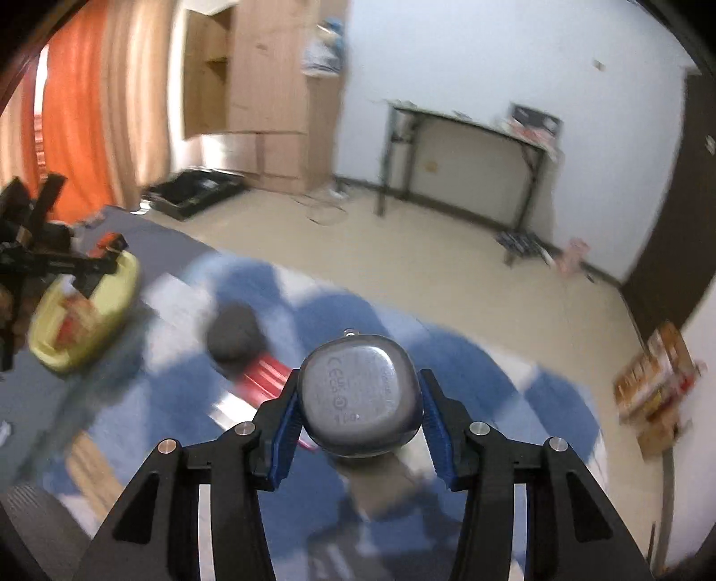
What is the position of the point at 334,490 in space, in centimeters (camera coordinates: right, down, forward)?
(-1.7, 13.6, 17.8)

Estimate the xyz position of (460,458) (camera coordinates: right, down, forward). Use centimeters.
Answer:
(2.9, 4.1, 6.6)

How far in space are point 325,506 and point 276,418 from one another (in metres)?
0.139

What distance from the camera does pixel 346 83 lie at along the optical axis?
1511mm

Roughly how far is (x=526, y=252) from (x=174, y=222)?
2.313 m

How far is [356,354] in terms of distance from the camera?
104 mm

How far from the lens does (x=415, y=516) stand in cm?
16.2

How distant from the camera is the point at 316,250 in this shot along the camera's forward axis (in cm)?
136.6

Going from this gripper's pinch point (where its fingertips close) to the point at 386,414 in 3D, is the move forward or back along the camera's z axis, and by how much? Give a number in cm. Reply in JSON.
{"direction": "back", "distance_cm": 3.8}

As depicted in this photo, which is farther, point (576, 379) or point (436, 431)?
point (576, 379)

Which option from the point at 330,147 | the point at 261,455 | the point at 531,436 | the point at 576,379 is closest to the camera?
the point at 261,455

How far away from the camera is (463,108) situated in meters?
1.335

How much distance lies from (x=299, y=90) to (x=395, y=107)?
624 millimetres

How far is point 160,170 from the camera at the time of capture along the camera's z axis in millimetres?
1589

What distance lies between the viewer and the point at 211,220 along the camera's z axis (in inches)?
59.80

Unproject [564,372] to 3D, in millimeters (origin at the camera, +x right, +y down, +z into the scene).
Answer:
(893, 271, 938)

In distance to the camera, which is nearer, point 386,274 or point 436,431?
point 436,431

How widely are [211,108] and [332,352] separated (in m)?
2.415

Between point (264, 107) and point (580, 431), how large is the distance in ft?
6.928

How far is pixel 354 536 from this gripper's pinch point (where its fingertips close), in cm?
12.9

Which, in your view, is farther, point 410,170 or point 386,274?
point 410,170

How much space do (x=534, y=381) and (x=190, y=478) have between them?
0.296 metres

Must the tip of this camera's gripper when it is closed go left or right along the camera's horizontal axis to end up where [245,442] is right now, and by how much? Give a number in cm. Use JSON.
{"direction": "left", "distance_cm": 3.4}

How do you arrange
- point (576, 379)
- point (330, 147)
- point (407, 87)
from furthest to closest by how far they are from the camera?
point (330, 147) → point (407, 87) → point (576, 379)

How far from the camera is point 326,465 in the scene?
193mm

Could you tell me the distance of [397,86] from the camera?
4.624ft

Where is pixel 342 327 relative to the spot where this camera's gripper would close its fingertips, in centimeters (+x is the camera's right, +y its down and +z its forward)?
(-1.7, -1.9, 16.3)
